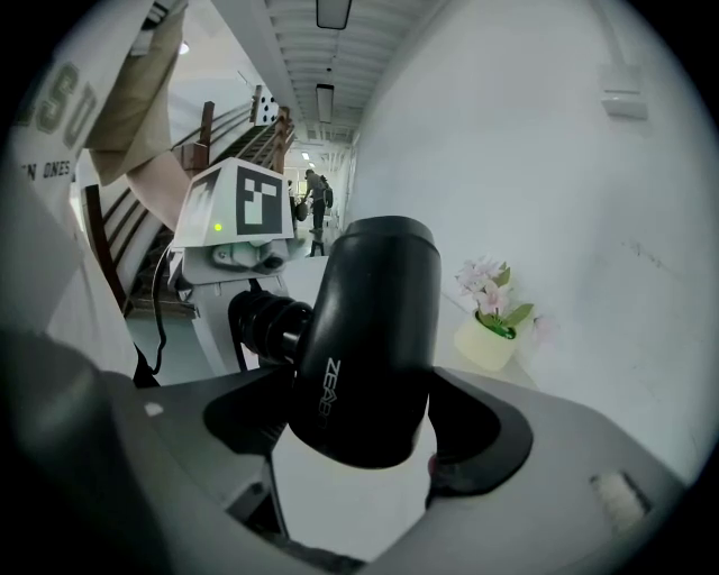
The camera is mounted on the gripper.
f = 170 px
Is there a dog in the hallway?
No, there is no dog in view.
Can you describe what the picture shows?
A gripper holds a black cylindrical object near a white wall, with pink flowers in a pale pot to the right and a staircase and people in the background.
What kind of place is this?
An indoor hallway beside a staircase.
So how far away from us is pixel 262,174 in this picture in centimetres?
11.1 cm
Along the optical axis, what's the offset from the point at 365,338 to the flower pot at 485,338 in centimetres?
18.8 cm
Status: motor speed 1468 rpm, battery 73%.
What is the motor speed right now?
The motor speed is 1468 rpm.
